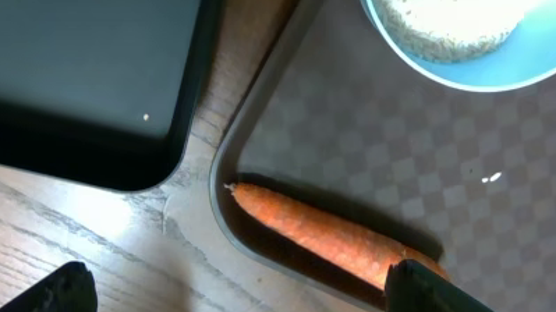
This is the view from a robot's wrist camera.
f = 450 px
The straight-line distance between the gripper tips and the carrot at [325, 238] is 0.150m.
